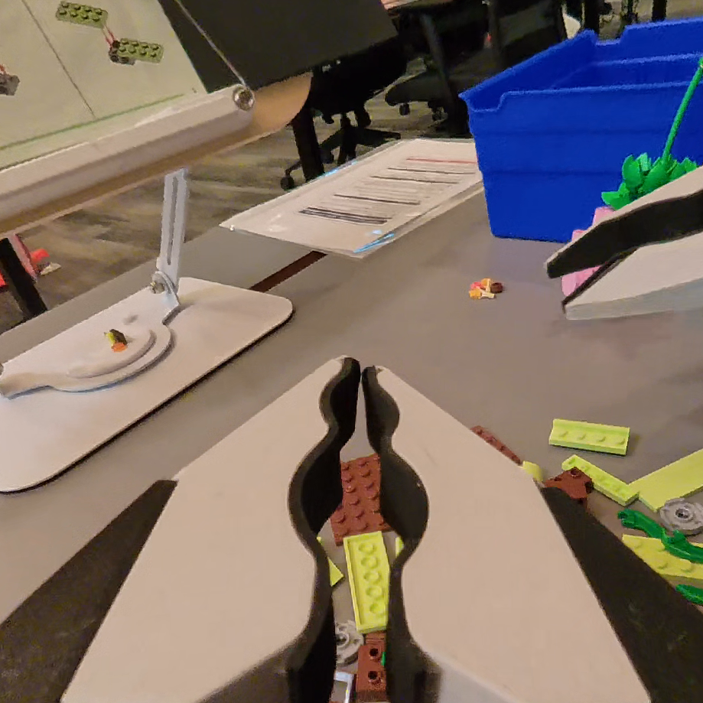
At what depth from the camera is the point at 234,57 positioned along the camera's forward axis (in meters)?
0.37

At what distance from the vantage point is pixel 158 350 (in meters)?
0.42

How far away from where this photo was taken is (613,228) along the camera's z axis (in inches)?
8.32

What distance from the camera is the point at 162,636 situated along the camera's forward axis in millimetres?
69

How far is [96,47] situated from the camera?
32.5 centimetres

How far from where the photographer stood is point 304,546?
8.2 cm
